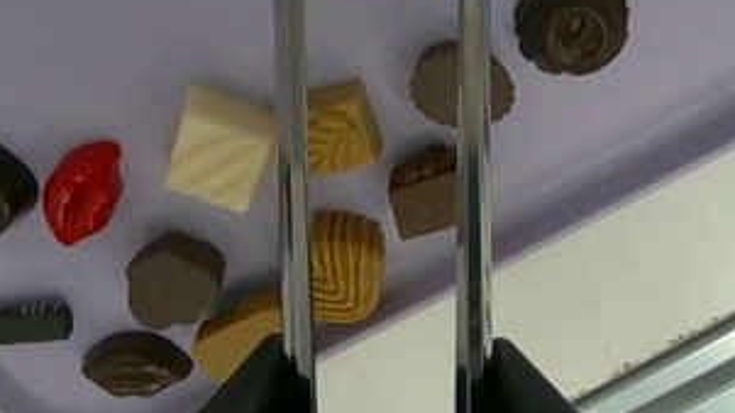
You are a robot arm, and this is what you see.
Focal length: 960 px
- To tow the chocolate at (570, 15) toward the nearer side edge of the picture, do you pull it left?
[A] yes
[B] no
- B
- A point one quarter of the way from the cream square at (223, 150) toward the chocolate at (570, 15) lies on which side of the cream square at (223, 150), right or left?
[A] left
[B] right
- B
- Would the cream square at (223, 150) have a bigger row number than the chocolate at (570, 15) in an image array where row 0 is the top?
[A] no
[B] yes
- B
